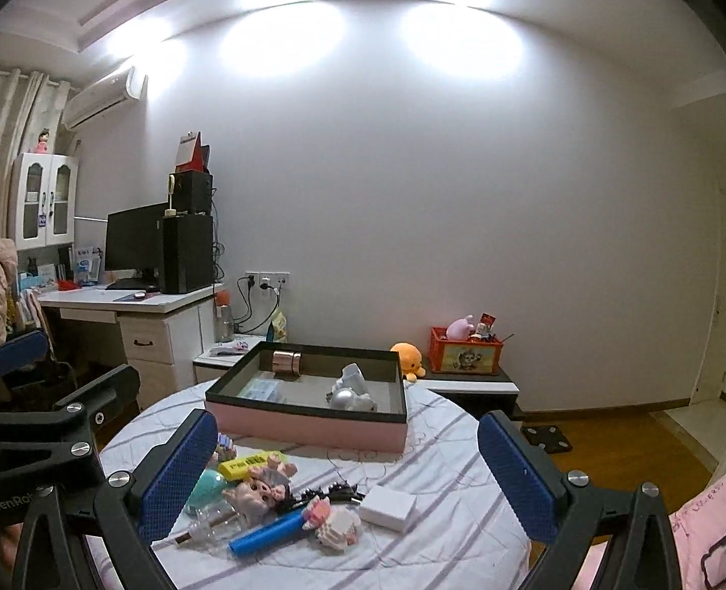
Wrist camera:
spatial distance the copper cylinder at pixel (287, 363) to point (171, 542) ... 39.3 centimetres
estimated 3D distance, point (534, 152) to point (328, 286) ... 132.8 centimetres
the flat white box camera distance ... 25.0 centimetres
depth reading for point (510, 265) ... 147.3 centimetres
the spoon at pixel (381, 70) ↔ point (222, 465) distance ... Not in frame
